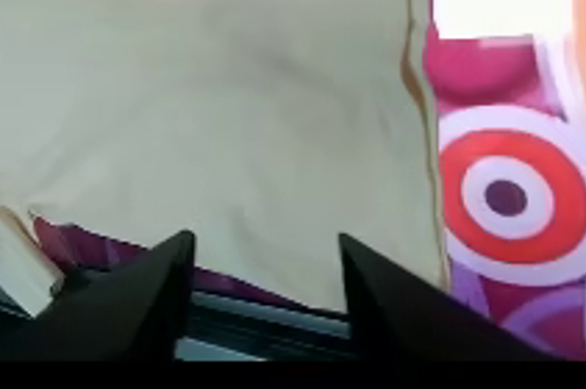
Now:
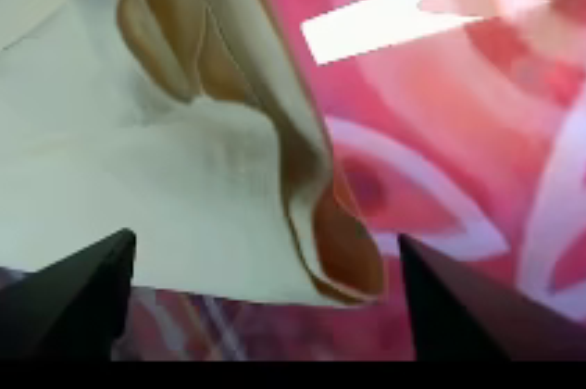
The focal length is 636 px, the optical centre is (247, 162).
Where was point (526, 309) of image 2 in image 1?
on the gripper
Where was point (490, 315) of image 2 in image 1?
on the gripper
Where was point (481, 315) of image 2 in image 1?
on the gripper
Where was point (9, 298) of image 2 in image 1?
on the gripper
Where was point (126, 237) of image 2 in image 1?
on the gripper
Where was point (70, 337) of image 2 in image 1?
on the gripper
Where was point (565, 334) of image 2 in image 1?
on the gripper
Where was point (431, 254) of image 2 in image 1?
on the gripper
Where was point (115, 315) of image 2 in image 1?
on the gripper
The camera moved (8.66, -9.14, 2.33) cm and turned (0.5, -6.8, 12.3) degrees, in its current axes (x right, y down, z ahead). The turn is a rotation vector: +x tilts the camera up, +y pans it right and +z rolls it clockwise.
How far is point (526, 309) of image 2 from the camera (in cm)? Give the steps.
Same point in image 1: it moves with the camera, so can't triangulate
Estimated depth ≈ 12.0 cm
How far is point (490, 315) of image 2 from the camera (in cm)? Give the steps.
Same point in image 1: it moves with the camera, so can't triangulate
Estimated depth ≈ 11.7 cm
